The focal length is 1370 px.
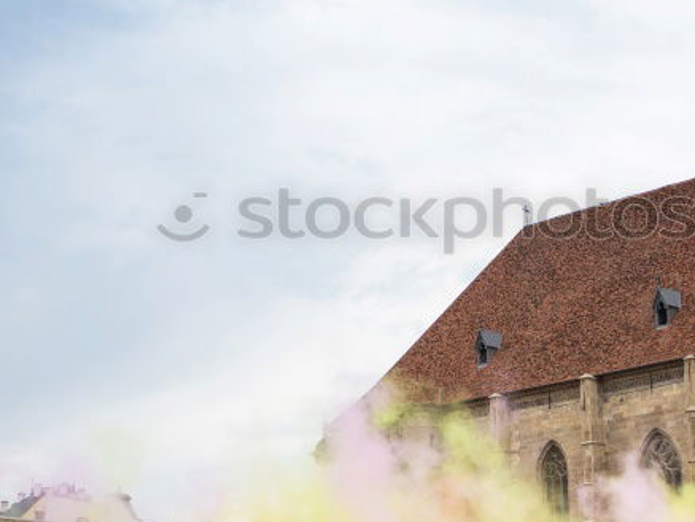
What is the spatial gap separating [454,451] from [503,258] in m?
9.28

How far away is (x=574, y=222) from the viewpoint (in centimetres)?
5079

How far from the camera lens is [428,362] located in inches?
1960

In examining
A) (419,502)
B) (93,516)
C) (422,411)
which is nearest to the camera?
(93,516)

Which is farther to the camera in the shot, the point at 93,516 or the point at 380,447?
the point at 380,447

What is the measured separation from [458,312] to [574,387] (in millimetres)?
8532

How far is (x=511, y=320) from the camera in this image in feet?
159

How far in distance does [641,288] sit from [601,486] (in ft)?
23.0

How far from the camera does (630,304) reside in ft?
146

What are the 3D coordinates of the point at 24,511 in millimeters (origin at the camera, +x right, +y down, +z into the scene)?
(-11633, 9046, 50602)

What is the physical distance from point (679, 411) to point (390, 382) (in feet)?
42.2

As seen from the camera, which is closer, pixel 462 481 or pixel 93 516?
pixel 93 516

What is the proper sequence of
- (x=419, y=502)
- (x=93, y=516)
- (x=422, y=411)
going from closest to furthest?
(x=93, y=516) → (x=419, y=502) → (x=422, y=411)

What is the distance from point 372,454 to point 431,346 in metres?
8.38

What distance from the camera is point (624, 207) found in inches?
1936

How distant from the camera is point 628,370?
138ft

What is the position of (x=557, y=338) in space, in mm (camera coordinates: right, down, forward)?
(7050, 2592, 45732)

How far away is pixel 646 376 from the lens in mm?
41722

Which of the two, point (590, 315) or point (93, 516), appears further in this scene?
point (590, 315)

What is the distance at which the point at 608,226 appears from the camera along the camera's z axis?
161ft

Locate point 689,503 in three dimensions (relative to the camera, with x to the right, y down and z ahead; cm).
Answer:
(964, 684, 3835)

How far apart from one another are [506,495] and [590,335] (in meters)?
5.88

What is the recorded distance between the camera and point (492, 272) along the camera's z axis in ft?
170
